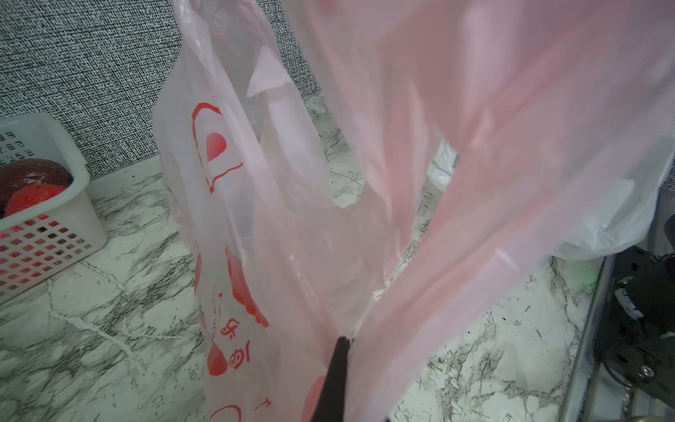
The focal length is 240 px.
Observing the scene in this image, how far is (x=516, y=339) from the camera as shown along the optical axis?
270mm

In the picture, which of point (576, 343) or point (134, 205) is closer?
point (576, 343)

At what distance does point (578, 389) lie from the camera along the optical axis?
24.2 cm

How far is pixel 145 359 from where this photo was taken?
250mm

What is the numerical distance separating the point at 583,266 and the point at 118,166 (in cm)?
79.2

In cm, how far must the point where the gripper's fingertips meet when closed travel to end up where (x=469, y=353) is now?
23.3

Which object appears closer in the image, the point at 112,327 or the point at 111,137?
the point at 112,327

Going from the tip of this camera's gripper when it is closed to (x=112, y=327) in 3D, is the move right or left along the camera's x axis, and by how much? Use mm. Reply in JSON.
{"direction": "left", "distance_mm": 266}

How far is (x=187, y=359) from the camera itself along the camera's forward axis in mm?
251

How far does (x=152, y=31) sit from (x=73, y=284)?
0.418m

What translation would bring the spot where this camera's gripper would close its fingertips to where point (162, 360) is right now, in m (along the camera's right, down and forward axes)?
(-0.194, 0.094, 0.155)

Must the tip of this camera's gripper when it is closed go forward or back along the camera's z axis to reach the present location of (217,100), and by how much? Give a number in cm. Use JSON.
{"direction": "forward", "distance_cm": 4.2}

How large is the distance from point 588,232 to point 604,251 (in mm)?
27

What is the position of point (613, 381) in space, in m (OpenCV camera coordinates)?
(0.282, 0.164, 0.247)

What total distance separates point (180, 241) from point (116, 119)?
0.307m

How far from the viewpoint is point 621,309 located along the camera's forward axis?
0.283 m

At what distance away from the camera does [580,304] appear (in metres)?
0.297

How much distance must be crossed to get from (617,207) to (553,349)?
0.156 m

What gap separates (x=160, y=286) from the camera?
0.986 feet

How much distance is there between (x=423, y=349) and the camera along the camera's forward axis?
0.259 feet

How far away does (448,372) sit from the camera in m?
0.249

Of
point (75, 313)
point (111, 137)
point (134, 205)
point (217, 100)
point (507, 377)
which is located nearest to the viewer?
point (217, 100)

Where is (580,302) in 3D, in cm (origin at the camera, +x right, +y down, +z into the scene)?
(29.8, 10.4, 29.9)

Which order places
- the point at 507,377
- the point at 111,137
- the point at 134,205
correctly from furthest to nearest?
the point at 111,137 > the point at 134,205 > the point at 507,377

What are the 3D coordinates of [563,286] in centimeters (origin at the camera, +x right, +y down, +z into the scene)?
(28.9, 8.8, 31.1)

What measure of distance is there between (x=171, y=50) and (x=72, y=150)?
277 mm
